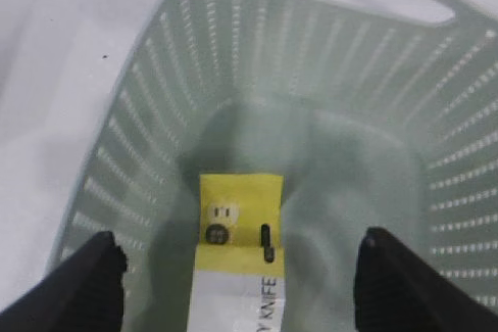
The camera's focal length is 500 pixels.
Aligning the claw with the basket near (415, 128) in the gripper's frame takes 9.1 cm right and 2.4 cm down.
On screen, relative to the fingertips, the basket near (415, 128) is higher.
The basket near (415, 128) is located 15.7 cm from the end effector's fingertips.
